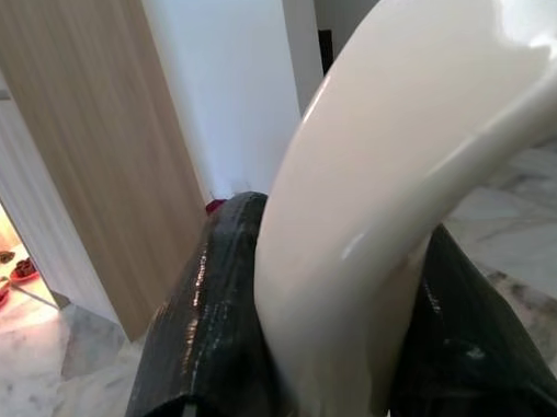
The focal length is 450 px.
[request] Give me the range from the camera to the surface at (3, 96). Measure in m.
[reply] 0.923 m
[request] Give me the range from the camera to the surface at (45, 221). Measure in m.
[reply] 1.149 m
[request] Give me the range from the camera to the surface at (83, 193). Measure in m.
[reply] 1.073 m
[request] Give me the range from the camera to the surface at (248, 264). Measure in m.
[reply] 0.066 m
